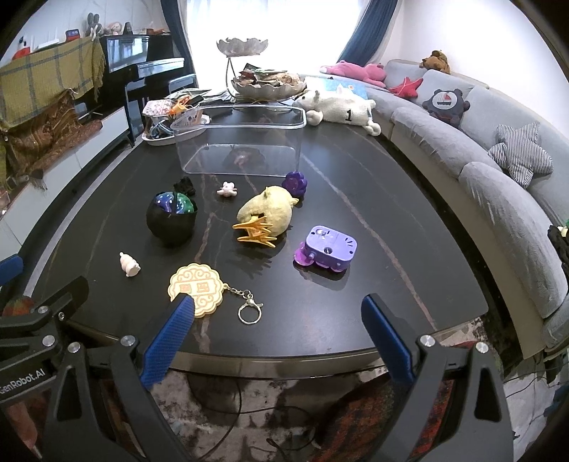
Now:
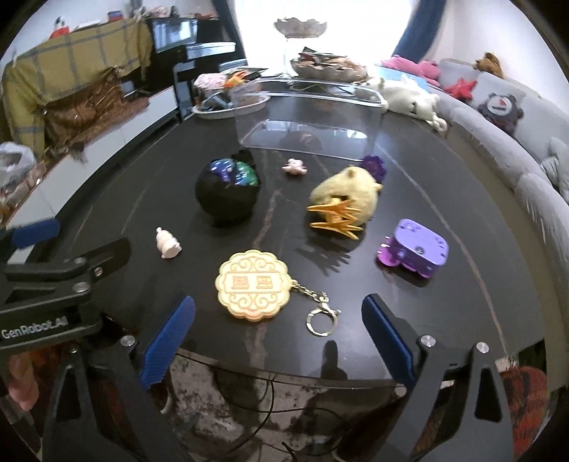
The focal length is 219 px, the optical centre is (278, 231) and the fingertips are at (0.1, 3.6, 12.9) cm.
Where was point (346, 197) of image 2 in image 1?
[262, 215]
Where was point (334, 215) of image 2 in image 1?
[253, 230]
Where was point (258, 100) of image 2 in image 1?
[198, 126]
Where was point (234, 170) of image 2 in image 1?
[175, 201]
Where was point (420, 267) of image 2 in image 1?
[331, 264]
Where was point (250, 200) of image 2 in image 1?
[189, 225]
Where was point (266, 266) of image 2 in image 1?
[204, 275]
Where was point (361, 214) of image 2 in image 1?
[276, 227]
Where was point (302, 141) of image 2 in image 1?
[236, 163]
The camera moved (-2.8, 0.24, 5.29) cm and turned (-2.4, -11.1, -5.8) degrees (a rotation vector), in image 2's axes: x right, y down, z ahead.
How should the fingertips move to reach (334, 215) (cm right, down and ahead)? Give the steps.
In image 1: (253, 230)
Lens distortion: small
With the camera's turn undone = (253, 230) rotated by (2.4, 11.1, 5.8) degrees = (296, 220)
Shift in x = 296 − 334 = -38 px
Pixels from centre = 296 − 278 = 18 px
Depth = (focal length × move right − pixels from centre × move ahead) ÷ shift = (219 × (-2.8) − 18 × 5.29) ÷ (-38) = (-613.2 − 95.22) ÷ (-38) = -708.42 ÷ (-38) = 18.6 cm
Right of the camera = (x − centre x) × depth ÷ focal length = (334 − 278) × 18.6 ÷ 219 = 4.8 cm
Down from the camera = (y − centre y) × depth ÷ focal length = (215 − 231) × 18.6 ÷ 219 = -1.4 cm
Offset = (right, down, depth) − fingertips = (4.8, -1.4, 18.6) − (0.1, 3.6, 12.9) = (4.7, -5.0, 5.7) cm
Between the fingers? no
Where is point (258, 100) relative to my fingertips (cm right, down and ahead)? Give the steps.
In image 1: (198, 126)
Lens distortion: too large to triangulate
Depth ≈ 27.1 cm
Right of the camera ≈ -2.9 cm
Down from the camera ≈ -18.7 cm
Offset = (right, down, depth) − fingertips = (-2.9, -18.7, 27.1) − (0.1, 3.6, 12.9) = (-3.0, -22.3, 14.2) cm
Between the fingers? no
